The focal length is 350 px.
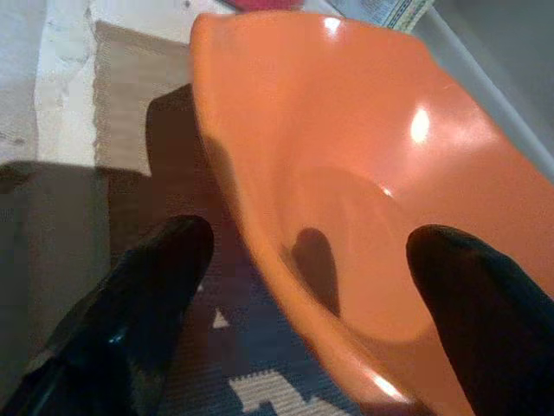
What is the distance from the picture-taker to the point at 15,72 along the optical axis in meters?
0.129

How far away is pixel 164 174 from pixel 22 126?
0.049m

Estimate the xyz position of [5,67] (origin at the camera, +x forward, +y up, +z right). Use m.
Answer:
(0.129, 0.053, -0.101)

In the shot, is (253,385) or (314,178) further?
(314,178)

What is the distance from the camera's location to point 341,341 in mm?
69

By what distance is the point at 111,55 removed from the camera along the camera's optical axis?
0.158 m

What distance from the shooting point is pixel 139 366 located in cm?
6.3

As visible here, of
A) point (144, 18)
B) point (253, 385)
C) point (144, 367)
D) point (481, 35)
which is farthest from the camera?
point (481, 35)

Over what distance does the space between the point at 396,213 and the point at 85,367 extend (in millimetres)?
168

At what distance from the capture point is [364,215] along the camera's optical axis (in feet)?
0.589

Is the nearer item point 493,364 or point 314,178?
point 493,364

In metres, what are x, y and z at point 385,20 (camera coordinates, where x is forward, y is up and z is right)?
(0.320, 0.175, 0.098)

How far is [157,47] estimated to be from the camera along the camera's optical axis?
0.583 ft

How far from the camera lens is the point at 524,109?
33.1 centimetres

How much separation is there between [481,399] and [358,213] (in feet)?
0.368

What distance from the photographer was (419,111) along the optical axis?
0.652 ft

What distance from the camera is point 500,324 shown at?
0.219 ft

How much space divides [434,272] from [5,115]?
0.144 m

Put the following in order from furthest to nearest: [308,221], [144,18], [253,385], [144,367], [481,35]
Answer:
[481,35] > [144,18] > [308,221] > [253,385] > [144,367]

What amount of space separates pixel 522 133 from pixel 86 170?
36.4cm

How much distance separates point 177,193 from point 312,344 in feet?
0.279

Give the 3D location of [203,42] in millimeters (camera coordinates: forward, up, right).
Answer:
(103, 50, -22)

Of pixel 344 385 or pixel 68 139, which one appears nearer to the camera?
pixel 344 385
